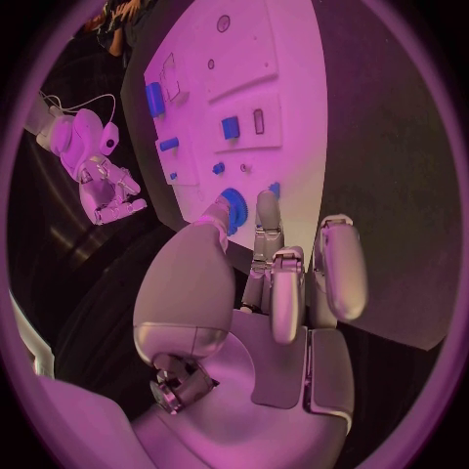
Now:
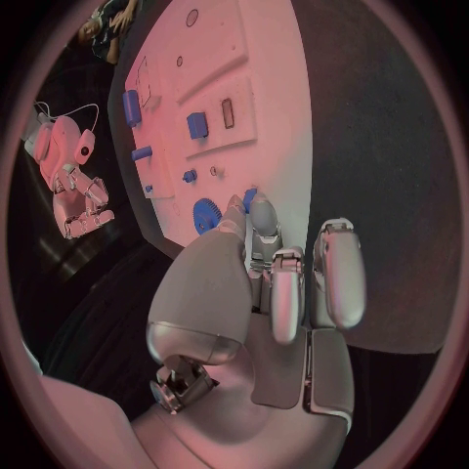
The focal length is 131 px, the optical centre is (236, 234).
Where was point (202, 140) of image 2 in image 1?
[233, 140]
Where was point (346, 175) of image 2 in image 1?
[352, 183]
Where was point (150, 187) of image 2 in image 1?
[175, 174]
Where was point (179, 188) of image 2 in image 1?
[205, 177]
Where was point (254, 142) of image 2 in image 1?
[280, 148]
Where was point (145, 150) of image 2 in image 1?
[171, 142]
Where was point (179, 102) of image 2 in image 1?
[210, 101]
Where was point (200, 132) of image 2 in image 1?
[232, 133]
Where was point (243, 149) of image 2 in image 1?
[270, 153]
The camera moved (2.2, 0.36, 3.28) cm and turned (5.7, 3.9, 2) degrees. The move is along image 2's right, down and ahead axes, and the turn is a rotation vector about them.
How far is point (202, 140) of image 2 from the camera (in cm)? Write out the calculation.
Match in image 1: (233, 140)
Lens distortion: too large to triangulate
Depth by eye ≈ 14.0 cm
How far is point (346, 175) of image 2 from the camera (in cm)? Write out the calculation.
Match in image 1: (352, 183)
Lens distortion: too large to triangulate
Depth by eye ≈ 8.6 cm
